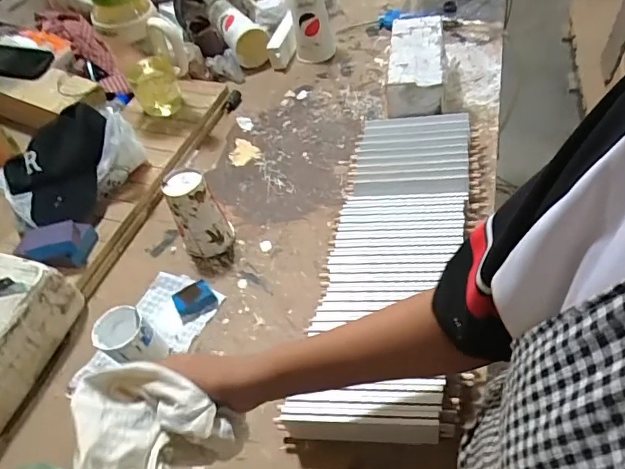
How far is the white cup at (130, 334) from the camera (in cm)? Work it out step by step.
Opposite edges: (92, 343), (166, 344)
Real span ≈ 9.8 cm
Span in the image = sqrt((166 - 92)^2 + (344 - 343)^2) = 74 px
Focal length ≈ 480 px
Depth = focal length * real span / span in the image = 480 * 9.8 / 74 = 63.6 cm
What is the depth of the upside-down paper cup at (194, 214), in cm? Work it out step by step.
Opposite edges: (180, 170), (217, 257)
Real span ≈ 14.4 cm
Span in the image = sqrt((217 - 180)^2 + (257 - 170)^2) = 95 px
Depth = focal length * real span / span in the image = 480 * 14.4 / 95 = 72.8 cm
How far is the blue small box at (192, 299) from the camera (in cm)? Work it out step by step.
Opposite edges: (175, 308), (214, 291)
Real span ≈ 6.2 cm
Span in the image = sqrt((214 - 175)^2 + (308 - 291)^2) = 43 px
Depth = focal length * real span / span in the image = 480 * 6.2 / 43 = 69.2 cm
